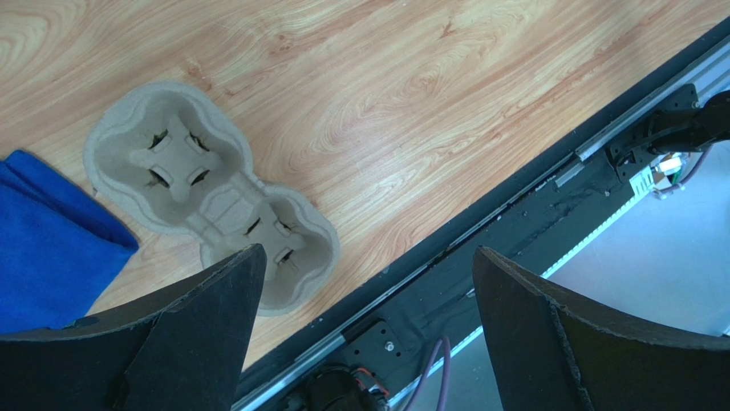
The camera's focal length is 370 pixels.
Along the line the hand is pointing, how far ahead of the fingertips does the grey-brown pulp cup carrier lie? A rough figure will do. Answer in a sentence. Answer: The approach depth from the fingertips to the grey-brown pulp cup carrier is about 13 cm.
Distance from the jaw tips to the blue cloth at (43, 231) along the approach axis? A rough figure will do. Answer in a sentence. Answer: The forward distance from the fingertips along the gripper's pointing direction to the blue cloth is 10 cm.
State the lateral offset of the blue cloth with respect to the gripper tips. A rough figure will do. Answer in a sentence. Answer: Compared with the fingertips, the blue cloth sits off to the side by 27 cm to the left.
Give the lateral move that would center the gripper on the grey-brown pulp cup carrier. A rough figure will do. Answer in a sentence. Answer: To be in line with the grey-brown pulp cup carrier, the fingertips should slide 14 cm to the left.
